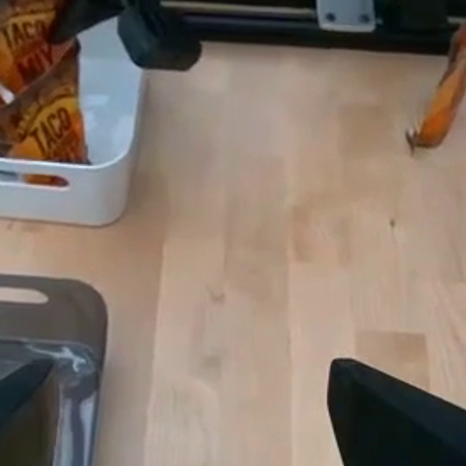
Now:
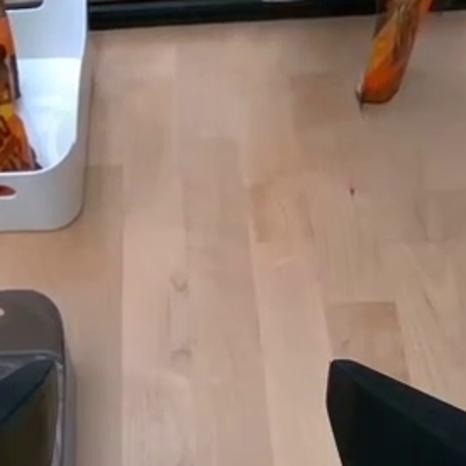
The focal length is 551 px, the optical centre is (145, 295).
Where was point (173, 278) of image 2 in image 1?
[210, 287]
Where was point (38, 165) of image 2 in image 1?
[89, 161]
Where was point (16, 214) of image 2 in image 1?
[63, 206]
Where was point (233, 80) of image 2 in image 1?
[284, 101]
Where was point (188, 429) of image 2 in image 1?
[212, 436]
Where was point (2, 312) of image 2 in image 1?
[46, 299]
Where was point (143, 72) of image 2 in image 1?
[197, 83]
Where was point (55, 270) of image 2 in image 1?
[94, 265]
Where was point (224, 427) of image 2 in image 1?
[247, 439]
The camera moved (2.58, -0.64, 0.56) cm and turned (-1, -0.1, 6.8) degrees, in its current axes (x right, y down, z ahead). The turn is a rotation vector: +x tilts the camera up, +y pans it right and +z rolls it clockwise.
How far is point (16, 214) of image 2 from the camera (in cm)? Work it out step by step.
Same point in image 1: (63, 206)
Lens distortion: small
With the camera's turn undone = (63, 206) rotated by (1, 0.1, -6.8) degrees = (53, 206)
Shift in x = 53 − 16 = 37 px
Pixels from centre = 53 − 145 = -92 px
Depth = (focal length × move right − pixels from centre × move ahead) ÷ shift = (551 × 2.58 − (-92) × 0.56) ÷ 37 = (1421.58 − (-51.52)) ÷ 37 = 1473.1 ÷ 37 = 39.8 cm
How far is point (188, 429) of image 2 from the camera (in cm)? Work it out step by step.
Same point in image 1: (212, 436)
Lens distortion: small
With the camera's turn undone = (212, 436) rotated by (1, 0.1, -6.8) degrees = (228, 417)
Shift in x = 228 − 188 = 40 px
Pixels from centre = 228 − 145 = 83 px
Depth = (focal length × move right − pixels from centre × move ahead) ÷ shift = (551 × 2.58 − 83 × 0.56) ÷ 40 = (1421.58 − 46.48) ÷ 40 = 1375.1 ÷ 40 = 34.4 cm
